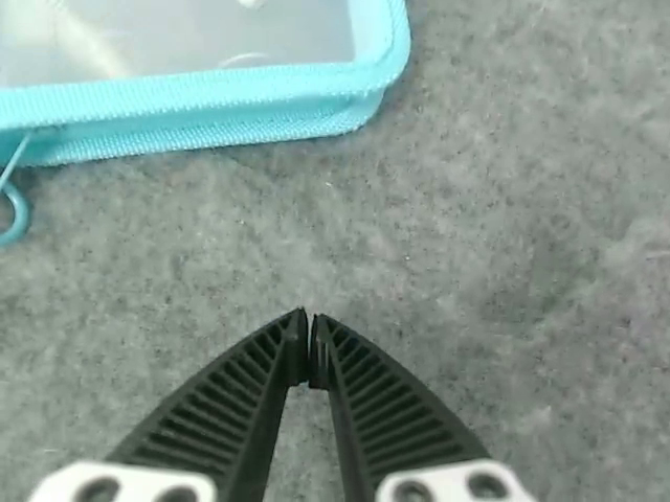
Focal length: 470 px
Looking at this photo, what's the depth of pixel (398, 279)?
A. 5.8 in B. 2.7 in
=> A
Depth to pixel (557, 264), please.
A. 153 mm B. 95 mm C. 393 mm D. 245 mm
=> A
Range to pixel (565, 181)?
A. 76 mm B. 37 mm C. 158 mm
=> C
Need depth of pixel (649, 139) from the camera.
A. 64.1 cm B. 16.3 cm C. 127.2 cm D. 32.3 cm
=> B
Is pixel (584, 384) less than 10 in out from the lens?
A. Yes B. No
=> A
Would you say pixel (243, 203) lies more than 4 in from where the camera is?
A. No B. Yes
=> B
